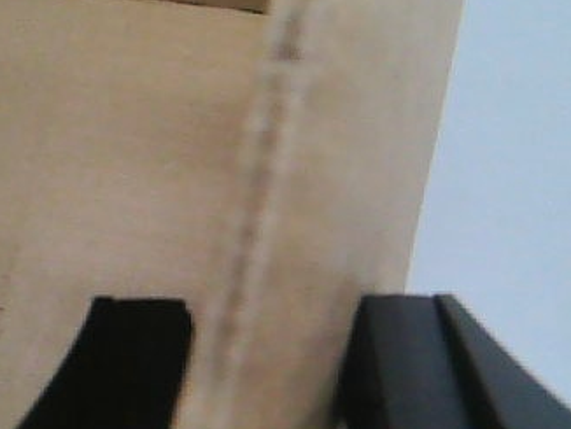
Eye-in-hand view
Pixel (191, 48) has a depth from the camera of 13.5 inches.
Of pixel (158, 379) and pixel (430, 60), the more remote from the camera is pixel (430, 60).
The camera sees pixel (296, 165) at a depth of 3.1 inches.
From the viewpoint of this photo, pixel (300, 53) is 3.0 inches away.
